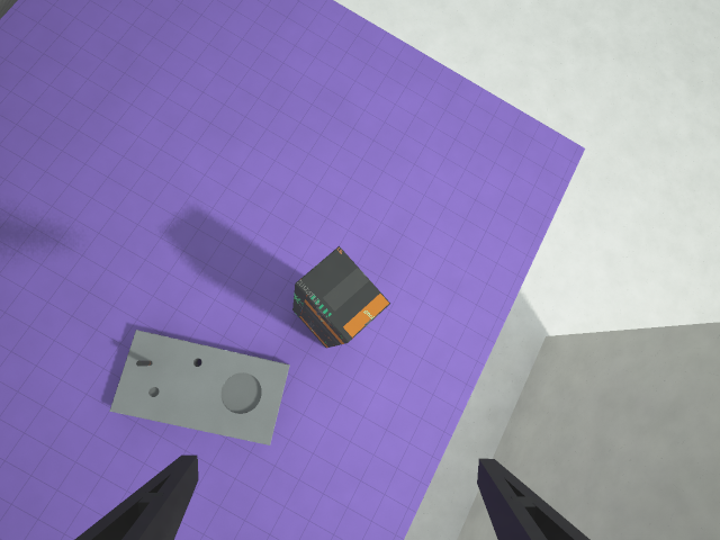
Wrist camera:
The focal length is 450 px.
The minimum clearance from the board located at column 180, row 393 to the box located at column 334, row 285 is 0.03 metres.
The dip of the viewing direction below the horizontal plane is 76 deg.
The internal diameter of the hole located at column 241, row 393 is 0.03 metres.
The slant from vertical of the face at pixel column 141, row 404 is 90 deg.
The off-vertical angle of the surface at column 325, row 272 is 90 deg.
